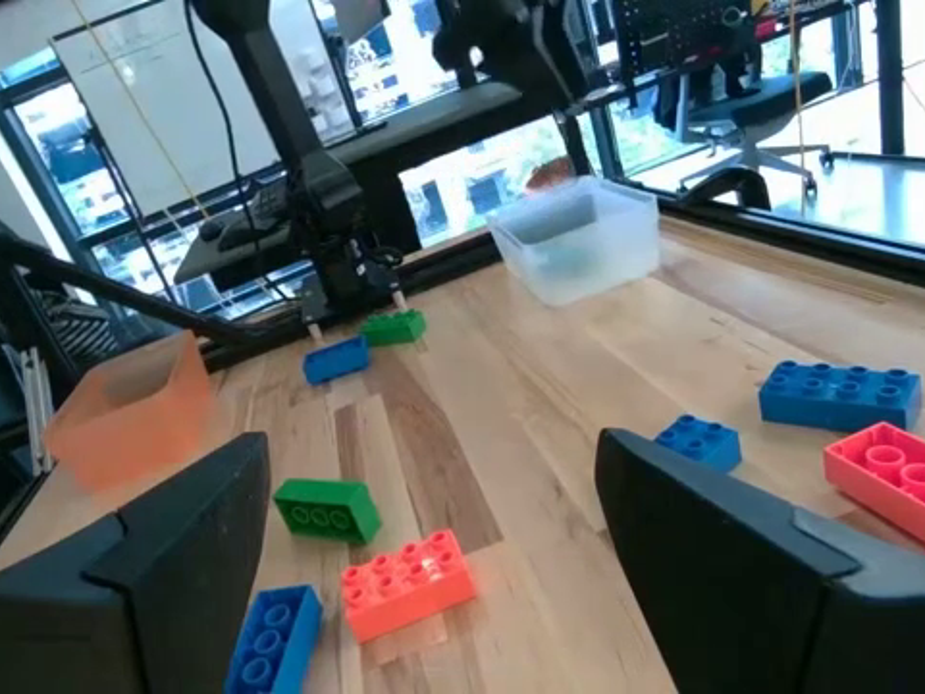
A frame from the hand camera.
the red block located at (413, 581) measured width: 3 cm.
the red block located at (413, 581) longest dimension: 6 cm.
